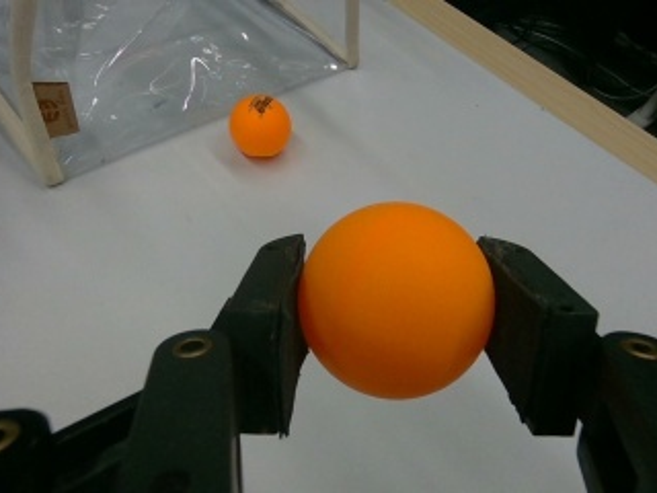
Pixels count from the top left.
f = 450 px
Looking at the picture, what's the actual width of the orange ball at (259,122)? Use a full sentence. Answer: The orange ball at (259,122) is approximately 3.7 cm in width.
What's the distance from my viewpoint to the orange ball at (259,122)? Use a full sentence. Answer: Relative to the camera, the orange ball at (259,122) sits at a depth of 27.5 cm.
